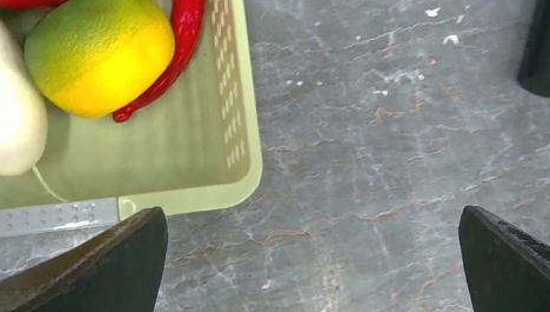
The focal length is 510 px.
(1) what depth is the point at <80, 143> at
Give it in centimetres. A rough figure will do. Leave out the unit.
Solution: 30
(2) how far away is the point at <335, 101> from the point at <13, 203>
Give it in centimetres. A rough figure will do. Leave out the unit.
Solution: 20
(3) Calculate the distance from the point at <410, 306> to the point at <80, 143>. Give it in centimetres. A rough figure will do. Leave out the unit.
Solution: 23
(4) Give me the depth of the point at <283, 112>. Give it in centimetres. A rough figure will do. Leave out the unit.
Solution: 33
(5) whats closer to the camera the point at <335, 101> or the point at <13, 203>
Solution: point at <13, 203>
